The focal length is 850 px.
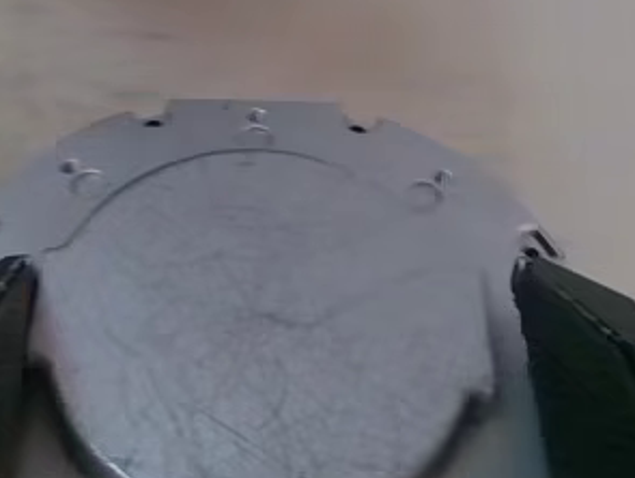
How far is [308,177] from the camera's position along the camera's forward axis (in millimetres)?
112

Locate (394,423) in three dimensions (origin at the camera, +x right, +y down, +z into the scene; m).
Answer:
(0.008, 0.019, 0.093)

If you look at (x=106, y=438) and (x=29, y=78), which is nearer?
(x=106, y=438)

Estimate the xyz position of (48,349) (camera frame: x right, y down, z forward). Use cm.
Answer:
(-3.0, 1.3, 9.5)

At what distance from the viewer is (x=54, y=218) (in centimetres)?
10.6

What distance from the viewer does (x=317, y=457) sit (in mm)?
89

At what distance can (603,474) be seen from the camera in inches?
3.31

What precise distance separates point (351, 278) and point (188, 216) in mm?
22

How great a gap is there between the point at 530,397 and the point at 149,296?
4.4 cm

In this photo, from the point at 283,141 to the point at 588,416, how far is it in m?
0.051

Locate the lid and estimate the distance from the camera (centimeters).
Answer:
(257,358), 9.5 centimeters

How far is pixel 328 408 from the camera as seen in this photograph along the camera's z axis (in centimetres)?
9.3

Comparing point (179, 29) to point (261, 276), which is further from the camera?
point (179, 29)

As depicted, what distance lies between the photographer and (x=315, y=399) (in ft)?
0.306

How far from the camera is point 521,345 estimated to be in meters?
0.103

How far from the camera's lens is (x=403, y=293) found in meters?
0.103
